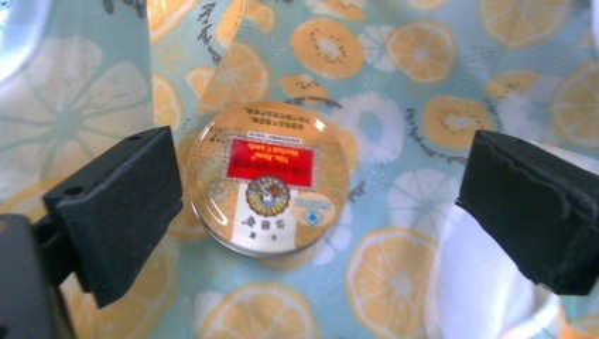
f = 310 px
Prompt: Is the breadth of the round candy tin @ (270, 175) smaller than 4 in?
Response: Yes.

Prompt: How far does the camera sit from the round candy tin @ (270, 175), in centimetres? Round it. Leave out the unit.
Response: 13

